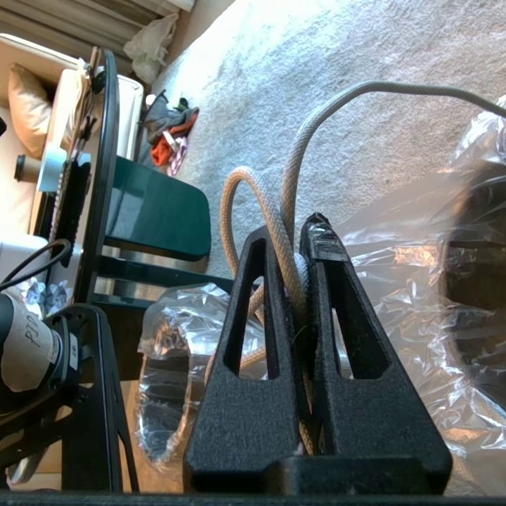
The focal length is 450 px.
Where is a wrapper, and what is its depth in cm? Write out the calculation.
Location: (186, 317)
Endpoints: (145, 454), (193, 287)
Span in pixels = sqrt((193 - 145)^2 + (454 - 287)^2) = 174 px
Actual span: about 24.2 cm
Depth = focal length * actual span / span in pixels = 450 * 24.2 / 174 = 62.6 cm
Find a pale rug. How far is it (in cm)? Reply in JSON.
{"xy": [283, 51], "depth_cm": 115.4}
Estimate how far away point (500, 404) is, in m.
0.222
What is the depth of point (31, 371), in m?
0.386
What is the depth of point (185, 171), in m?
1.634
